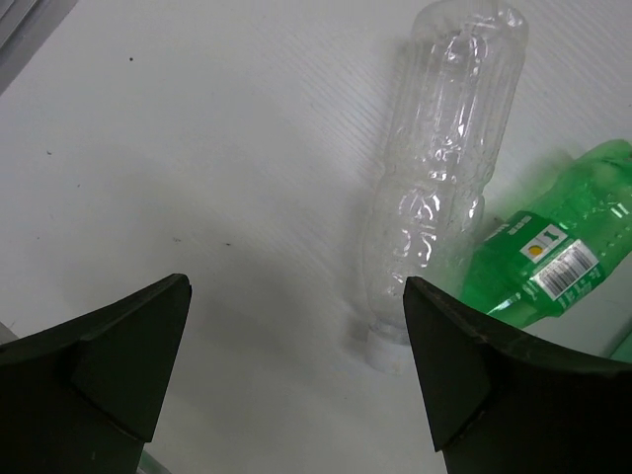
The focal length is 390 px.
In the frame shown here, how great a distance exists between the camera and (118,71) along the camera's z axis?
0.26 m

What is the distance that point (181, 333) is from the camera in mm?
145

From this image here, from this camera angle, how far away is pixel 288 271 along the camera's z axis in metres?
0.27

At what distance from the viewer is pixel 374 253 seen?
0.782 feet

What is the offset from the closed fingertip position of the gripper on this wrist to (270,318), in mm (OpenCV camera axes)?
(-21, 37, 120)

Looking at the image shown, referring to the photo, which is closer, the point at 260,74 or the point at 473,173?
the point at 473,173

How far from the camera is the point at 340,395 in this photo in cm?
27.4

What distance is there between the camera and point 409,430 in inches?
10.81

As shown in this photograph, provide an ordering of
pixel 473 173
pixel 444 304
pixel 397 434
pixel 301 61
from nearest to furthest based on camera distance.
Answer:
pixel 444 304, pixel 473 173, pixel 301 61, pixel 397 434

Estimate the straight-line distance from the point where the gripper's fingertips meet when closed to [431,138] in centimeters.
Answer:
12.0

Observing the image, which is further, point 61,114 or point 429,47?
point 61,114

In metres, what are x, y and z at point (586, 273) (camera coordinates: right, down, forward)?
(0.147, 0.017, 0.204)

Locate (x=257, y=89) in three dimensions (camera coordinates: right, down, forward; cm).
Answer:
(-3.4, -10.0, 25.5)

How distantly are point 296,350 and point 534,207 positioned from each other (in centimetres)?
17.7

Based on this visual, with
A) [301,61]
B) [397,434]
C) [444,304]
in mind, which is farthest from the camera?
[397,434]

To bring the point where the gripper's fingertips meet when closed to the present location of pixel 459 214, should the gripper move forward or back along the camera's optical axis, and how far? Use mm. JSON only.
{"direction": "forward", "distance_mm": 67}

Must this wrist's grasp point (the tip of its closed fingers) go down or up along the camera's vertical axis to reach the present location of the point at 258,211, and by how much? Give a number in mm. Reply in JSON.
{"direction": "up", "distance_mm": 36}

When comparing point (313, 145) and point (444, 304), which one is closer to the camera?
point (444, 304)

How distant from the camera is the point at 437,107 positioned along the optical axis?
211 mm

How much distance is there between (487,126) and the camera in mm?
210

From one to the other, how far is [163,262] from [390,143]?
17.1 cm

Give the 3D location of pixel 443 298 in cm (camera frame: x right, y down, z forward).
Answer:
(4.0, 1.7, 11.5)

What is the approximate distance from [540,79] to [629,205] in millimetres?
99

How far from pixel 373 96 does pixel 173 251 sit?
0.17 meters

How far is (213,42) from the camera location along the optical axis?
0.830ft

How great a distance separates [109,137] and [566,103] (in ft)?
1.00
